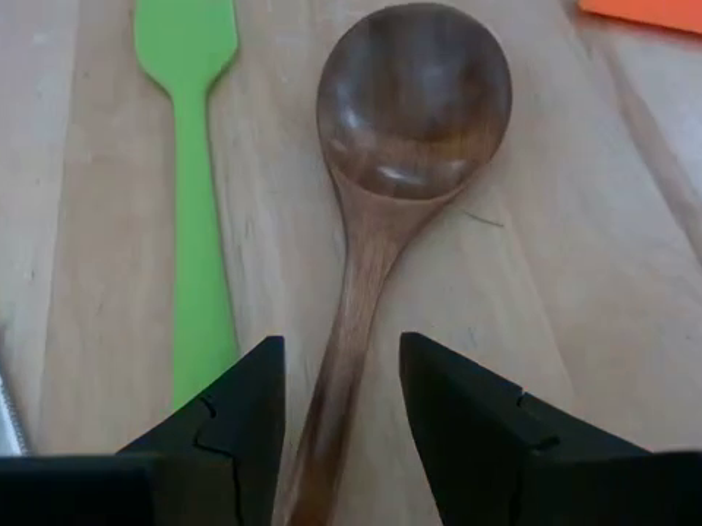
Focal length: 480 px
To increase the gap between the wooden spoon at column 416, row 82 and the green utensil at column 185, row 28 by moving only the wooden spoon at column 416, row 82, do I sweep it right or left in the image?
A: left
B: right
B

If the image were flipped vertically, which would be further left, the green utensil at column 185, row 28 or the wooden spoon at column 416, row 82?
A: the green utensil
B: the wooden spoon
A

